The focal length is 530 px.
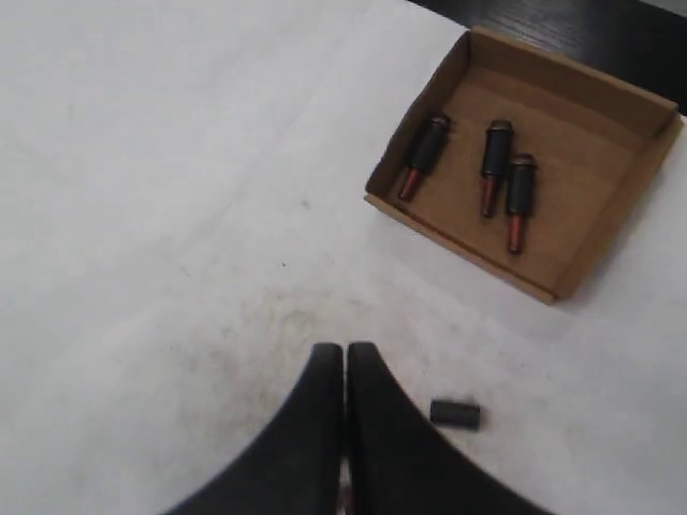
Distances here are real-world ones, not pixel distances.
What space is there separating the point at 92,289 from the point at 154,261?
6.6 centimetres

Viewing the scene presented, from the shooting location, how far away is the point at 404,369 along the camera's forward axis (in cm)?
39.2

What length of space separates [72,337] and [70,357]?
0.70 inches

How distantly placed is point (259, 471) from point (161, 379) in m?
0.413

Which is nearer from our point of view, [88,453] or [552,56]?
[552,56]

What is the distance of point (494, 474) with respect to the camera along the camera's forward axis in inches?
14.32

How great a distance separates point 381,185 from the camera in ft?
1.319

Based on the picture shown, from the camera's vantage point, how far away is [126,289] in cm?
47.1

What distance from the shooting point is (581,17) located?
1.334 feet

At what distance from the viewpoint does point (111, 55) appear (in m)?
0.526

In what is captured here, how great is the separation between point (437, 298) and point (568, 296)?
0.094 meters

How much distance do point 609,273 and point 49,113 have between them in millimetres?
531

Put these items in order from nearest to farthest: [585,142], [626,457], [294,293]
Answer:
[626,457] → [585,142] → [294,293]

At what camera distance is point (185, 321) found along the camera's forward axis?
17.68 inches

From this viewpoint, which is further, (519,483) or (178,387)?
(178,387)

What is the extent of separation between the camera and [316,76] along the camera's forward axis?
0.457 m

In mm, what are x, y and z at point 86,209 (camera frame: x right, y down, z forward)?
(-244, -23, 499)

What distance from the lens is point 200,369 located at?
0.437 m

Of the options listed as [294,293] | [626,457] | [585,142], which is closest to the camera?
[626,457]

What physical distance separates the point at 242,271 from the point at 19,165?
275 mm

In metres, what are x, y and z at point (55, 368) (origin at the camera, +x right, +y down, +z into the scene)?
(-0.261, 0.121, 0.475)

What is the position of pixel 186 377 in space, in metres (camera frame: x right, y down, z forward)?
(-0.133, 0.119, 0.439)

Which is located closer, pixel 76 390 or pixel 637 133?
pixel 637 133
